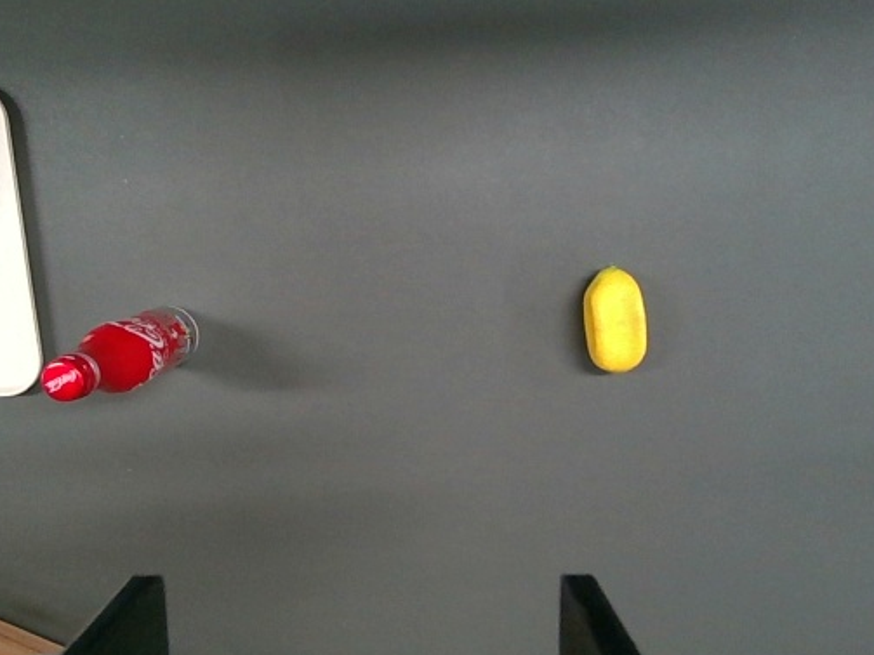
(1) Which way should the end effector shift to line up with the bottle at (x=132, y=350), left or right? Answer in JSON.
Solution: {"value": "left"}
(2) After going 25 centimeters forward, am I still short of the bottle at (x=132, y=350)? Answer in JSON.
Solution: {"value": true}
